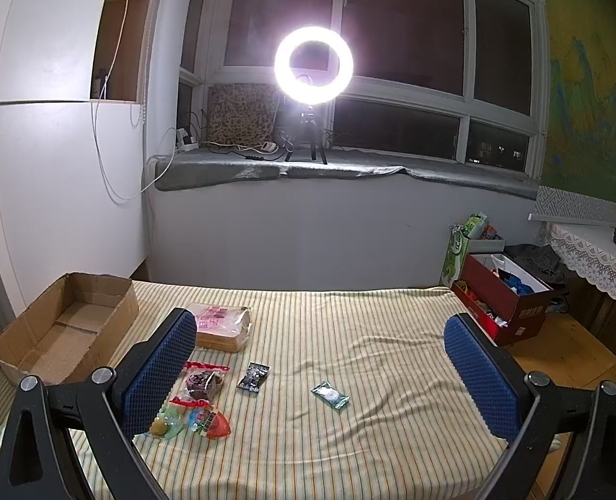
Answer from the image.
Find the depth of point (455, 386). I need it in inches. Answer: It's 13.7 inches away.
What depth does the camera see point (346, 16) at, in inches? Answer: The camera is 50.7 inches from point (346, 16).
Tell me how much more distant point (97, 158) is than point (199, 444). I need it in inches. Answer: The gap is 12.3 inches.
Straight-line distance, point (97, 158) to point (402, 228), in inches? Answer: About 37.5 inches, straight-line.
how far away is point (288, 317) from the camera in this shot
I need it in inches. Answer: 19.8 inches.
